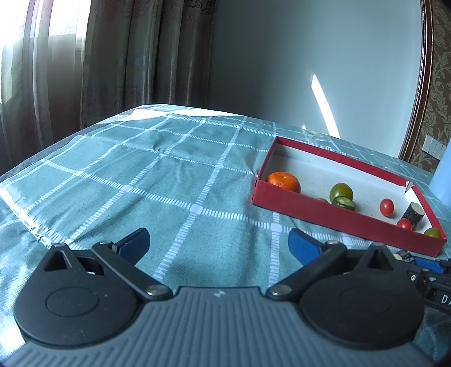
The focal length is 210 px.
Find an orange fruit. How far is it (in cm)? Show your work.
Position in the image: (284, 180)
Opposite edges: (269, 174), (300, 185)
Size in pixels = sqrt((300 - 269)^2 + (185 - 174)^2) = 33 px
True size ≈ 3.9 cm
Depth = focal length * true size / size in pixels = 210 * 3.9 / 33 = 24.8 cm
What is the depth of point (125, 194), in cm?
22.6
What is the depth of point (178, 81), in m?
1.078
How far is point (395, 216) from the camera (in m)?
0.250
